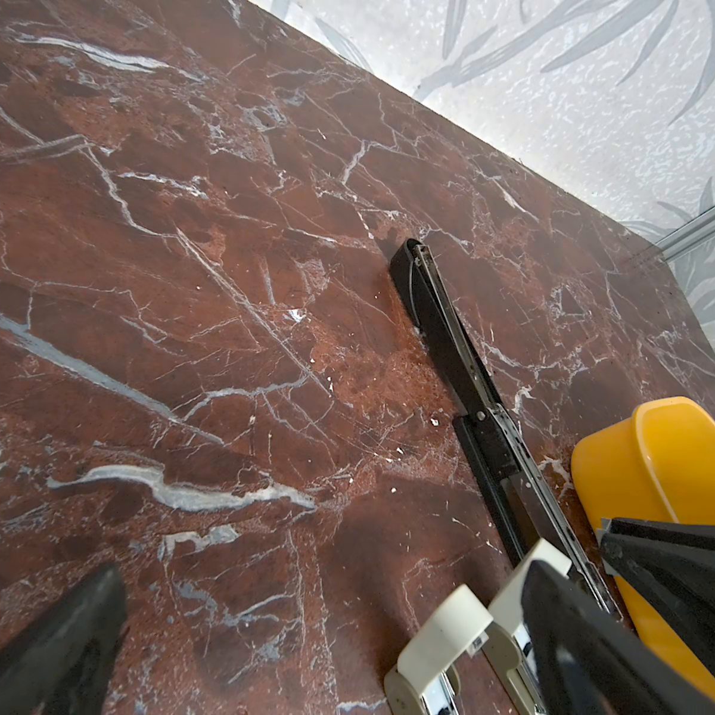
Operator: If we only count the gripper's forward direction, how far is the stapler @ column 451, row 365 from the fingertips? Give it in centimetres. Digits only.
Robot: 20.5
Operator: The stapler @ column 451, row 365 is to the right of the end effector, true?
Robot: Yes
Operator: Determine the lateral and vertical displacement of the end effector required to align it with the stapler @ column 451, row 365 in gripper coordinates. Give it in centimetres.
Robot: 10.0 right / 5.4 down
